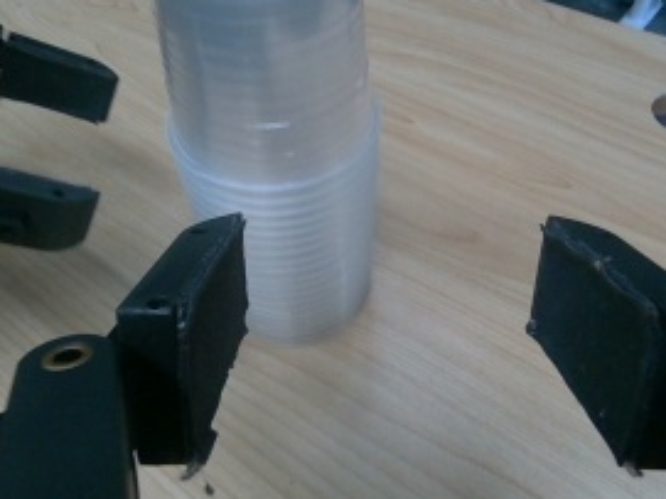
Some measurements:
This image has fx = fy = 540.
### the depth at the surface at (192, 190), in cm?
17.5cm.

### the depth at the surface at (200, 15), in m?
Its depth is about 0.127m.

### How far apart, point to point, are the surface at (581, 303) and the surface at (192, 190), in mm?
Roughly 127mm.

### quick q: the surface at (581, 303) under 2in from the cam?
No

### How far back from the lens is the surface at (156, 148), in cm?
The depth is 31.3cm.

